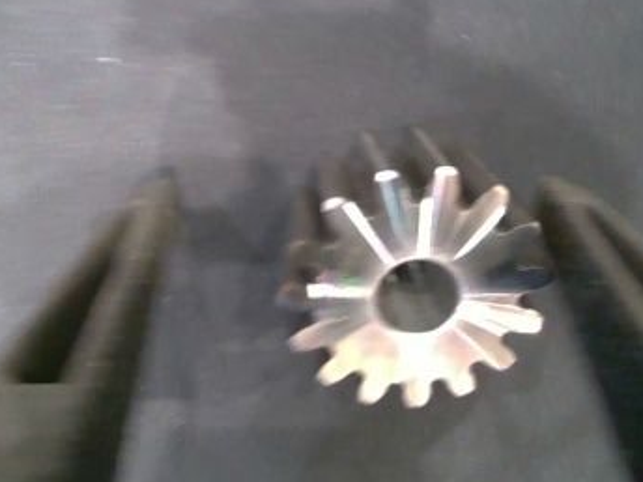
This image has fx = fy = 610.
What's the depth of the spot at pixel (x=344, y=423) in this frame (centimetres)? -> 16.4 centimetres.
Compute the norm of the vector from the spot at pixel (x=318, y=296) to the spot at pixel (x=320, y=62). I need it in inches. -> 1.9 inches.
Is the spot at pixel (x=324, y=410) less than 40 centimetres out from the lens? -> Yes.
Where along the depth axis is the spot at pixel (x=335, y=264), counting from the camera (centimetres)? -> 10.6 centimetres.
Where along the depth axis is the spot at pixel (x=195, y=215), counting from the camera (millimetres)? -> 136 millimetres.
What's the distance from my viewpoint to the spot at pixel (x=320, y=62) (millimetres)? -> 123 millimetres.
